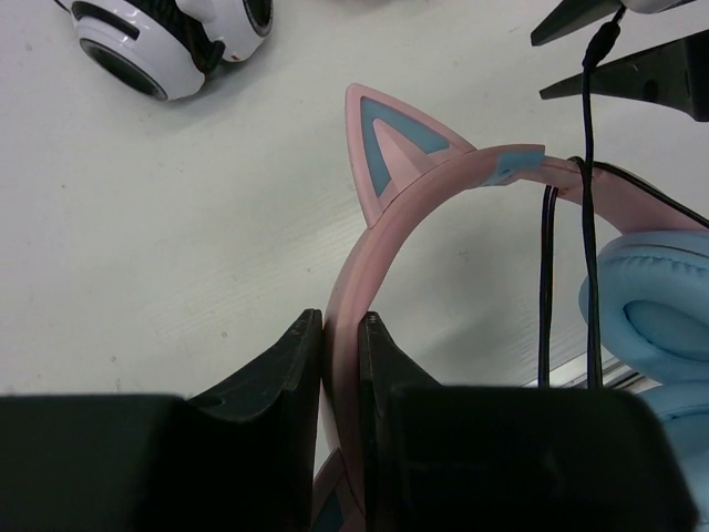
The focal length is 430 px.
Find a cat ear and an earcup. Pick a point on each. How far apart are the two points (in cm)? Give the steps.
Cat ear: at (397, 143), depth ≈ 15.1 cm
Earcup: at (654, 274), depth ≈ 17.5 cm
Gap in the image plane ≈ 11.7 cm
Depth gap = 17.5 − 15.1 = 2.4 cm
Distance = √(gap in the image plane² + depth gap²) = √(11.7² + 2.4²) = 11.9 cm
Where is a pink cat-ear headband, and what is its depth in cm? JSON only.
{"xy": [410, 163], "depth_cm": 15.0}
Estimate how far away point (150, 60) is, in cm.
29.4
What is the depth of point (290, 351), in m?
0.102
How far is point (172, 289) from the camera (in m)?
0.353
